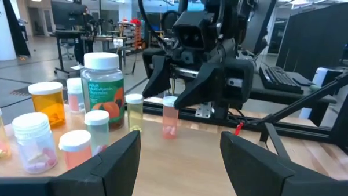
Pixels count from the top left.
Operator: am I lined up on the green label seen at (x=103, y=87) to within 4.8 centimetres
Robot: No.
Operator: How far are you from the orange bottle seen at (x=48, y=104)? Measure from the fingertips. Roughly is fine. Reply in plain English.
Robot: Straight-line range from the fingertips to the orange bottle seen at (x=48, y=104): 25 centimetres.
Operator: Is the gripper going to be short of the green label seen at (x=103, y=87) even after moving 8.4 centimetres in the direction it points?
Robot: Yes.
